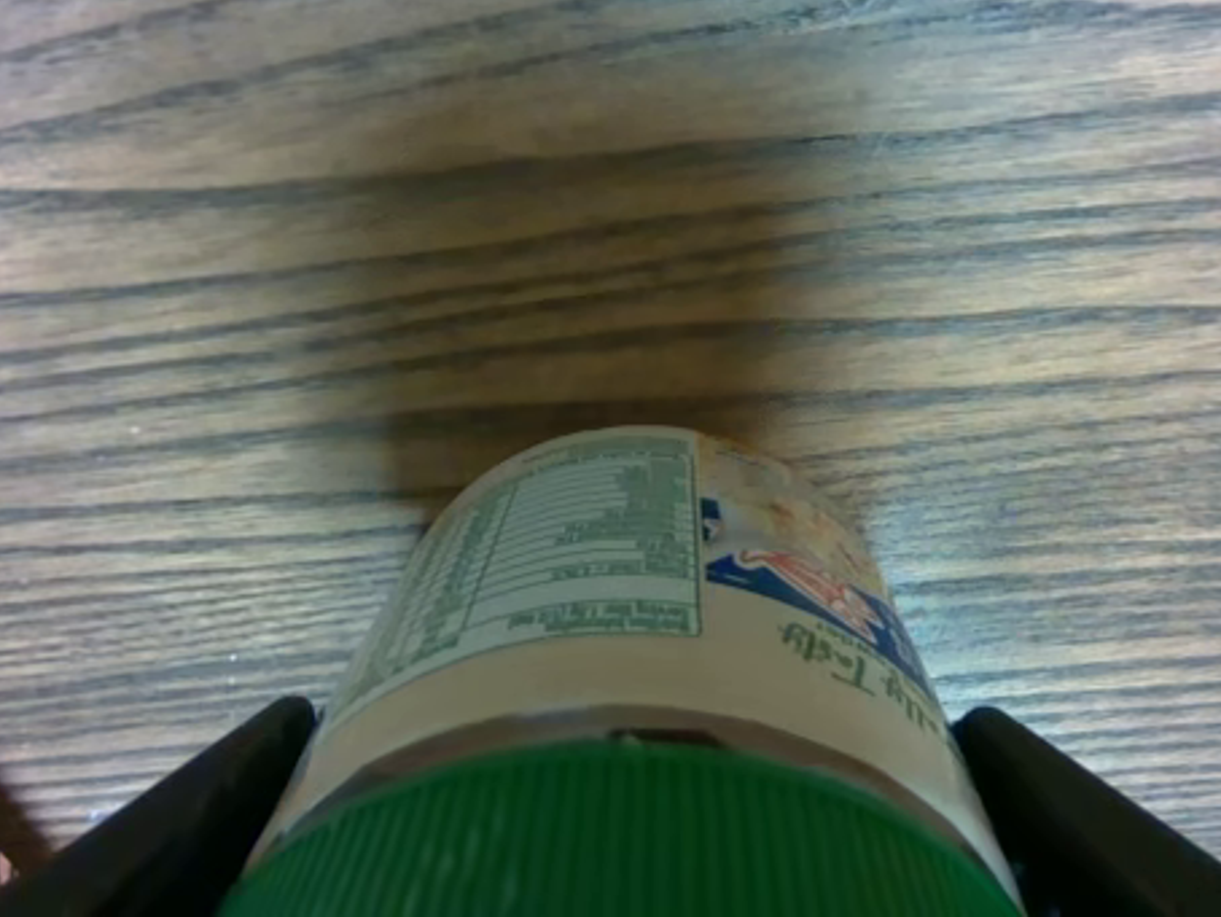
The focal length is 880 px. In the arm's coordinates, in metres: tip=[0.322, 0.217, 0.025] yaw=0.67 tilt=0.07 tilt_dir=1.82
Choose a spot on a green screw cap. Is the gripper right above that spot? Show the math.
Green screw cap: pixel (630, 837)
Spot straight below the gripper: (658, 596)
Offset right in the image ~ -0.003 m
Offset up in the image ~ 0.022 m (measured parallel to the ground, though from here the point appears below the landing spot)
Image right, in the arm's axes = (cos(yaw), sin(yaw)) = (cos(0.67), sin(0.67)) = (0.784, 0.621)
Image up, in the arm's axes = (-sin(yaw), cos(yaw)) = (-0.621, 0.784)
Move = offset right * image right + offset up * image up = -0.003 * (0.784, 0.621) + 0.022 * (-0.621, 0.784) = (-0.016, 0.015) m
New position = tip + move = (0.322, 0.217) + (-0.016, 0.015) = (0.306, 0.232) m
Distance to move = sqrt((-0.016)**2 + 0.015**2) = 0.022 m
Lined up (within 0.02 m)? 0.022 >= 0.02, so no
